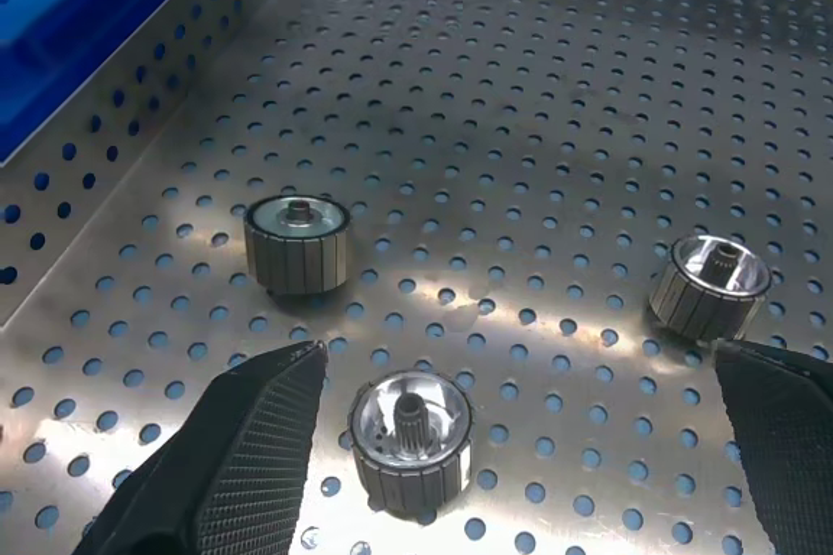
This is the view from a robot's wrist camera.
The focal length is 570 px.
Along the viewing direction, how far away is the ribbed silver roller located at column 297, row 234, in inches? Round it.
roughly 9 in
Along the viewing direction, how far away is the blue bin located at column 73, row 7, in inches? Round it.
roughly 9 in
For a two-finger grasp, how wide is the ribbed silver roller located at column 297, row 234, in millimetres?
roughly 37 mm
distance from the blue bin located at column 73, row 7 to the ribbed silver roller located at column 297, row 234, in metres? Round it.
roughly 0.14 m
